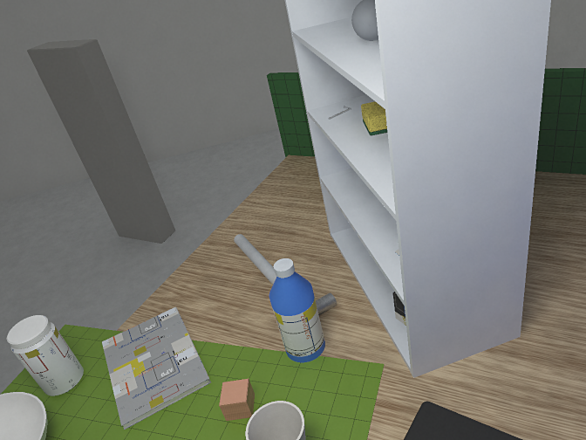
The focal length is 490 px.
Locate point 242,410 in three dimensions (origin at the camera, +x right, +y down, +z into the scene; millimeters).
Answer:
(-73, 283, 731)

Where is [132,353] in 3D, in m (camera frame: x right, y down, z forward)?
(-0.283, 0.237, 0.892)

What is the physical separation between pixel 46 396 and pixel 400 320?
617mm

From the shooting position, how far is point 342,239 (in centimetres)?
104.9

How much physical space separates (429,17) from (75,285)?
2390 mm

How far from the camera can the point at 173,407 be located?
31.05 inches

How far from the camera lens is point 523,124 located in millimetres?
550

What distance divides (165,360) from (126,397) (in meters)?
0.084

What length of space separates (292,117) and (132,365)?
2.600 feet

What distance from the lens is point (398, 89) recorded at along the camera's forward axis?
49.0cm

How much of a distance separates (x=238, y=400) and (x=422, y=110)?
0.487m

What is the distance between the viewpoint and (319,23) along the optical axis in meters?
0.841

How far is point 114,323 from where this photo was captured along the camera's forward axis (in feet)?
7.121

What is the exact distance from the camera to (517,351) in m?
0.734

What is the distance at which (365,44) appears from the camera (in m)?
0.693

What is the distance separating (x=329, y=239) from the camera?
107.4 cm

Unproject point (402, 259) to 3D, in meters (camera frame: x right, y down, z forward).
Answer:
(0.139, 0.050, 0.609)
